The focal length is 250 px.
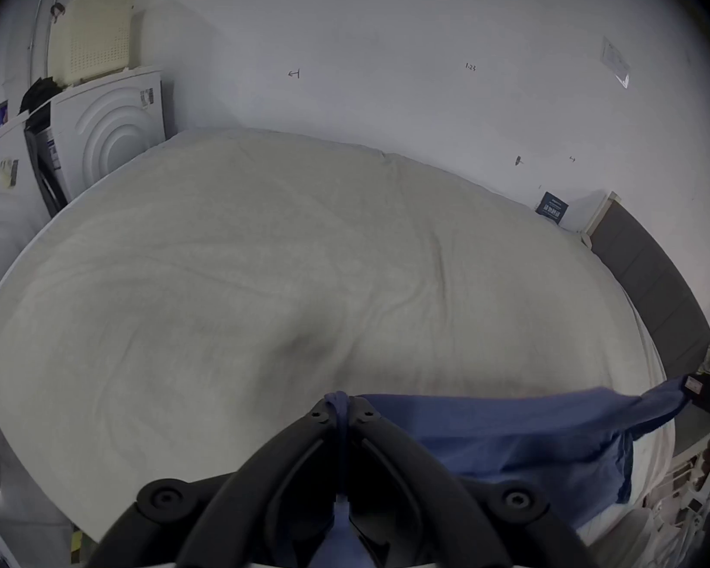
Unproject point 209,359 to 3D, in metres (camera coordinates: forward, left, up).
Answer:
(0.221, 0.153, -0.080)

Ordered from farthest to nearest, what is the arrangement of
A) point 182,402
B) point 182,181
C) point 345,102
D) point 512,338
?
1. point 345,102
2. point 182,181
3. point 512,338
4. point 182,402

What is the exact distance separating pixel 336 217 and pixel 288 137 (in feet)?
1.878

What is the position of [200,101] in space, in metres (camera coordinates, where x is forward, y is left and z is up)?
(0.772, 0.691, 0.854)

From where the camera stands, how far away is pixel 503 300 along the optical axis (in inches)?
15.75

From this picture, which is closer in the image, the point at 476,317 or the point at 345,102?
the point at 476,317

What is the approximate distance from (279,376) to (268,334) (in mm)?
51

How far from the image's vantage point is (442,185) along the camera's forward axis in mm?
734

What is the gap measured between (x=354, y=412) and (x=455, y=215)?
0.603 metres

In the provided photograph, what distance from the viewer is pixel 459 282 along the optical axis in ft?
1.307

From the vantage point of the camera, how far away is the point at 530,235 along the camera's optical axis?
674 mm

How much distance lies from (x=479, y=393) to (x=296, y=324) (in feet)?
0.807

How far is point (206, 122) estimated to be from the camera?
2.793ft

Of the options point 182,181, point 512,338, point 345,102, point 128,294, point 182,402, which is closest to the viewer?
point 182,402

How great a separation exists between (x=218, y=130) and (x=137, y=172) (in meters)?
0.439

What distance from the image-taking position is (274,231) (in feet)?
1.241

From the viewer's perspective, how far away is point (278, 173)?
52.9 centimetres

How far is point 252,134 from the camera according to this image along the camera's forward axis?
0.760 m

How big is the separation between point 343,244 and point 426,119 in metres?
0.773

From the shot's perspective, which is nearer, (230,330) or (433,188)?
(230,330)

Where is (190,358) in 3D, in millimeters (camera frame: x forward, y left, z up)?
(216, 174, -79)

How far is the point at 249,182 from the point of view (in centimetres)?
47.5

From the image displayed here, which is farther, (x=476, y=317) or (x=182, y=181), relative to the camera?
(x=182, y=181)
